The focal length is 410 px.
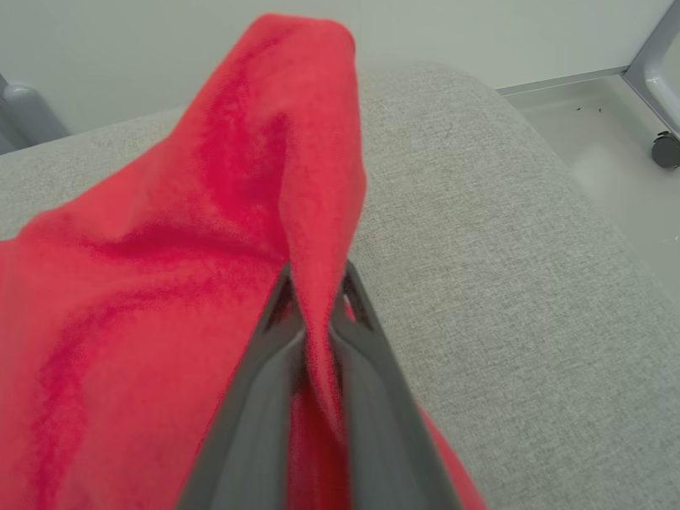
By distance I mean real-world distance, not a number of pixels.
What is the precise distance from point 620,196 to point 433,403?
2.042 ft

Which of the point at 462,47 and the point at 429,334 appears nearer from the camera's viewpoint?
the point at 429,334

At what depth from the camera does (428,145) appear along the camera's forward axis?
276 millimetres

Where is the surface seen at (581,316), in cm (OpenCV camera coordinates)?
(12.3, 3.1, 22.3)

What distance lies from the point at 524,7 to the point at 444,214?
0.513 meters

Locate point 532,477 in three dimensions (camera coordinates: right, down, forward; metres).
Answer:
(0.080, 0.093, 0.183)

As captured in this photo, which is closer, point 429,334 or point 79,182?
point 429,334

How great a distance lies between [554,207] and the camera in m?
0.263

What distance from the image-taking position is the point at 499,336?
0.691 feet

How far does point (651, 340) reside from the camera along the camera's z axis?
0.728 ft

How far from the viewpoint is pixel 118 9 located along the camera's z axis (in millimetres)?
430

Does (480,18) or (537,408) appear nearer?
(537,408)

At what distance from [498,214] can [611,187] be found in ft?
1.725

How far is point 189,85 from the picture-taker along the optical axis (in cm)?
54.4

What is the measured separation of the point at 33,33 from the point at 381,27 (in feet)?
1.437

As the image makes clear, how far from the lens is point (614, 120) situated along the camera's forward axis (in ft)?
2.414

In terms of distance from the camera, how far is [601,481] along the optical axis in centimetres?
18.5
